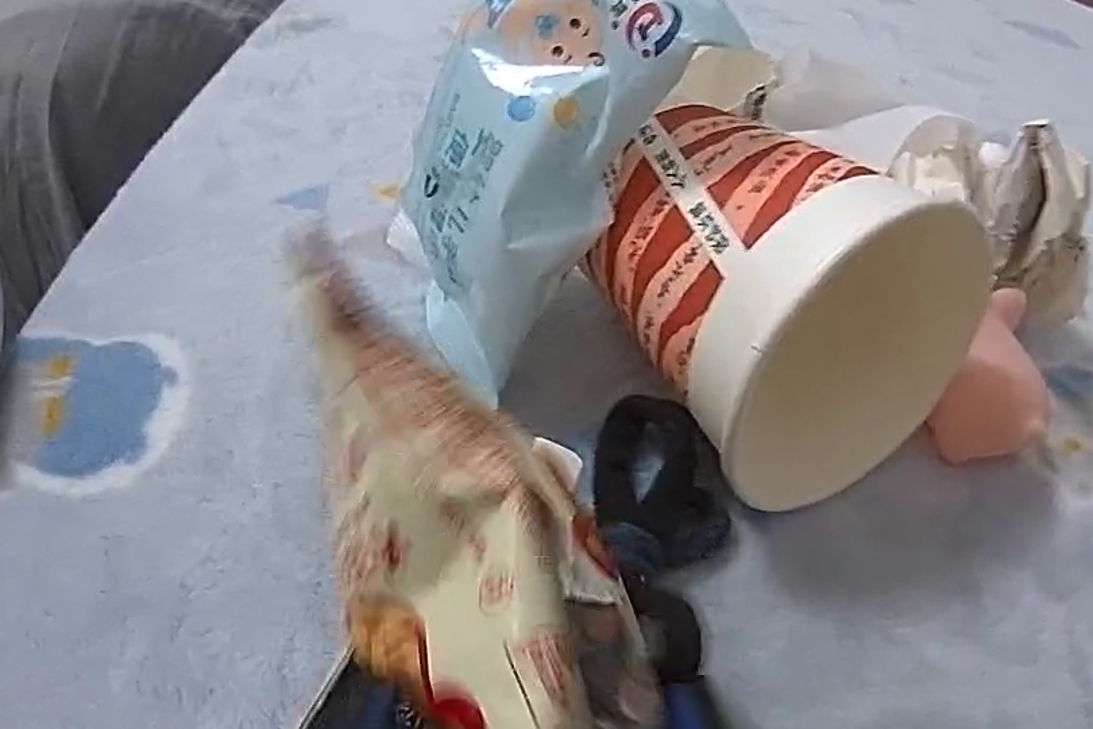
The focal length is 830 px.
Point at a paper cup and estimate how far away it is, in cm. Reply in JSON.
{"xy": [804, 300], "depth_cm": 12.5}
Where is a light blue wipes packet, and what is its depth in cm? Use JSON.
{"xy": [587, 19], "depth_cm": 14.3}
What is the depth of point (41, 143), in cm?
29.6
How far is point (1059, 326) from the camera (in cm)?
21.6
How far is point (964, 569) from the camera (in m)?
0.165
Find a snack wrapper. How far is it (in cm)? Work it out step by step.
Location: (482, 593)
Opposite edges: (371, 673), (571, 491)
Apparent size = √((571 − 371)² + (673 − 491)²) = 270 px
Actual size ≈ 3.9 cm
Depth = focal length × actual size ÷ apparent size = 830 × 3.9 ÷ 270 = 12.0 cm
